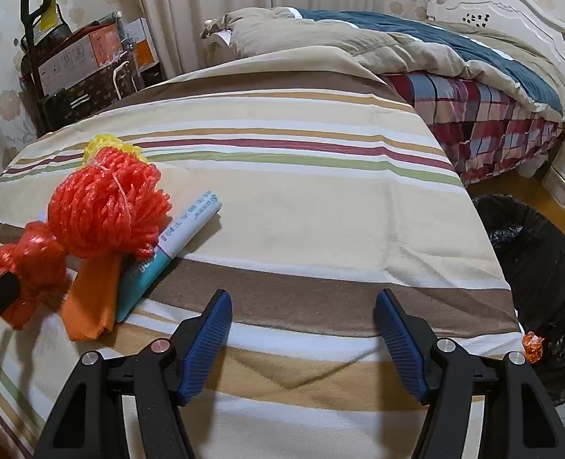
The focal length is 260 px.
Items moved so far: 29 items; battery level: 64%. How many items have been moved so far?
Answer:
29 items
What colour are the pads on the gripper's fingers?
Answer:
The pads are blue.
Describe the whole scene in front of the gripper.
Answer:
A table covered with a striped cloth fills most of the view, with a few brightly coloured items grouped on its left side. Behind it is a bed with rumpled covers, and a black plastic bag is at the right. The two fingers of the gripper reach in from the bottom edge.
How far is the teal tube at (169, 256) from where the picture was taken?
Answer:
~5.4 inches.
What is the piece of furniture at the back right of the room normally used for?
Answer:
It is a bed, which is normally used for sleeping or resting.
